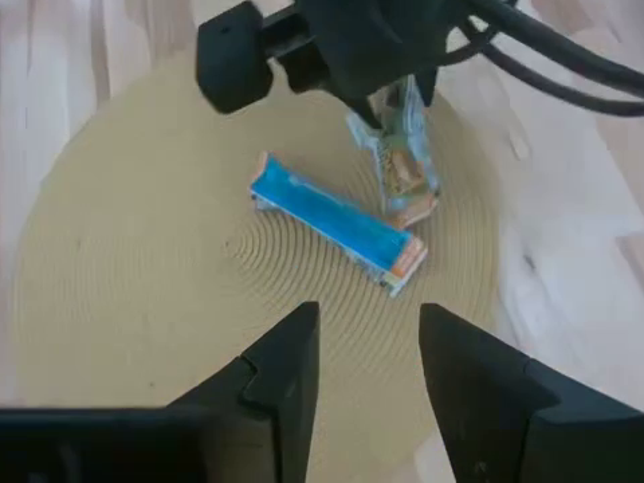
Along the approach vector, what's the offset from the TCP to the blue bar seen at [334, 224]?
175 millimeters
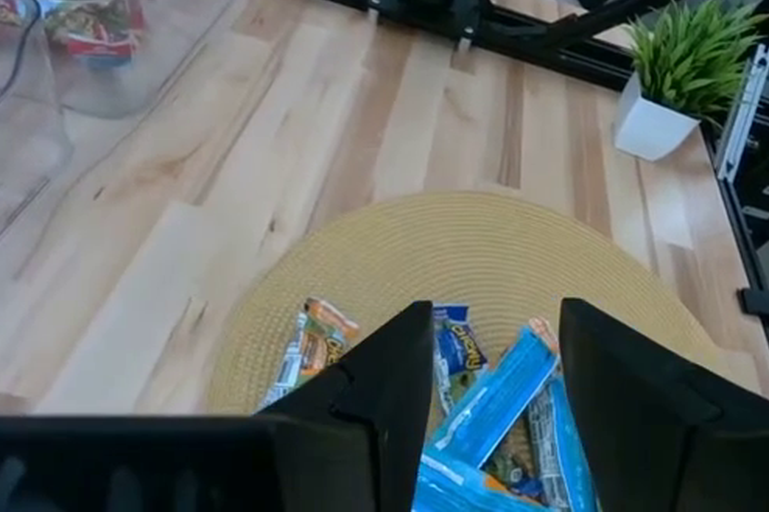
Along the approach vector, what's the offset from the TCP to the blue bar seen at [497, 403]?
144 millimeters
